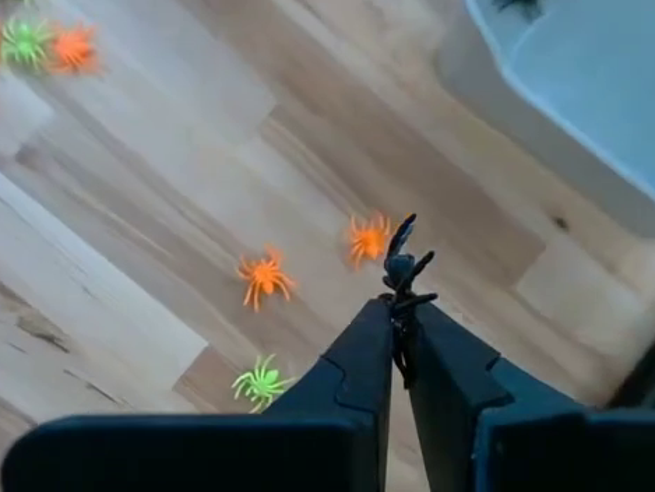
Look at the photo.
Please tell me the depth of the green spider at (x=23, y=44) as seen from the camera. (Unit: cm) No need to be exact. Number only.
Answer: 24
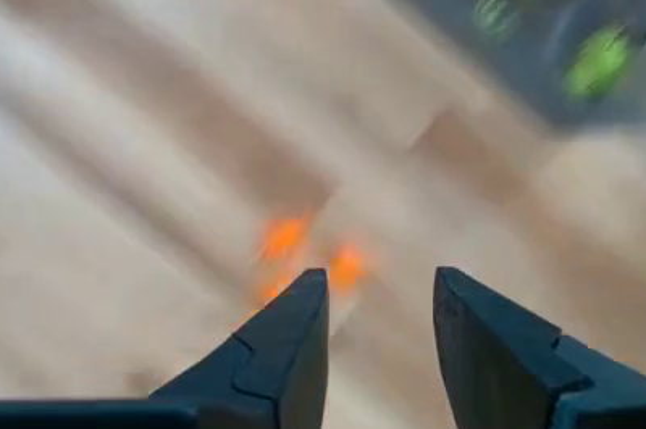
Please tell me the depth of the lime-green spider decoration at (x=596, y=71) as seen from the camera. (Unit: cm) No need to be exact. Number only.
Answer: 32
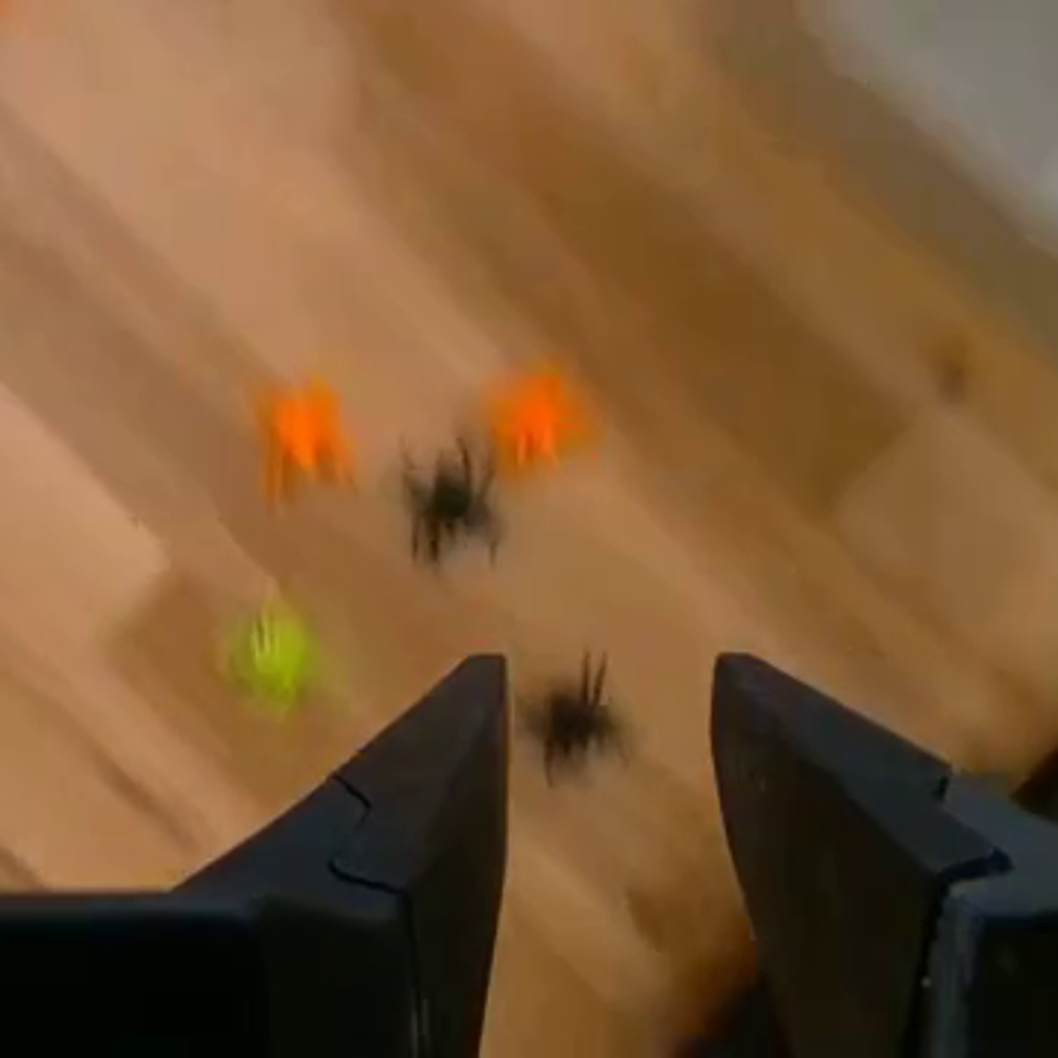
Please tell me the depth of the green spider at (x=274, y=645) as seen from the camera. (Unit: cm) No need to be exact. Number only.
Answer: 25
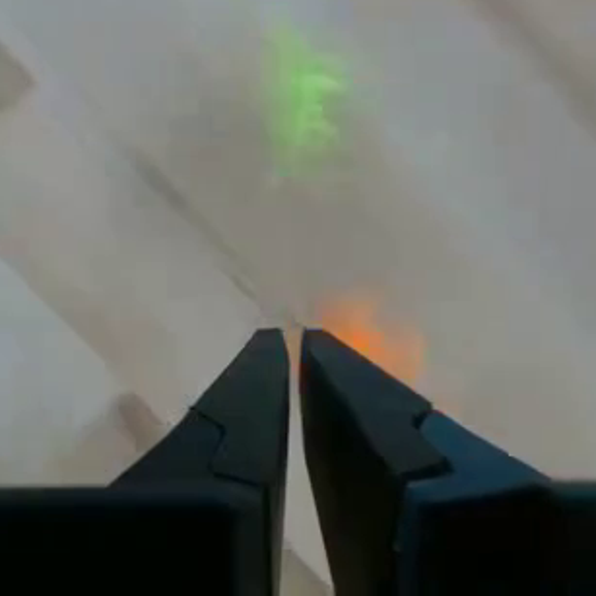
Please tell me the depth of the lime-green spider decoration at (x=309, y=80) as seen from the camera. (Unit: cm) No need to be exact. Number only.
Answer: 14
